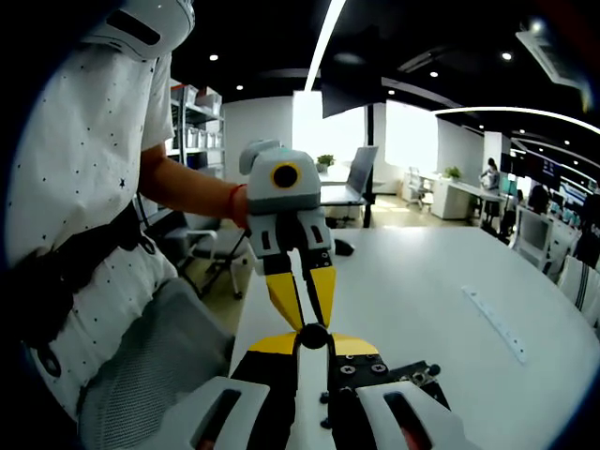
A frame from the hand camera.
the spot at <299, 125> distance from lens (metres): 3.90
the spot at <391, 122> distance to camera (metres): 3.97
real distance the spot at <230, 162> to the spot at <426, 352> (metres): 4.78
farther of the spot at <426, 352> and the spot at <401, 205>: spot at <401, 205>
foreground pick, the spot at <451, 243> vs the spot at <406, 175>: spot at <451, 243>
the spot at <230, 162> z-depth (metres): 4.12
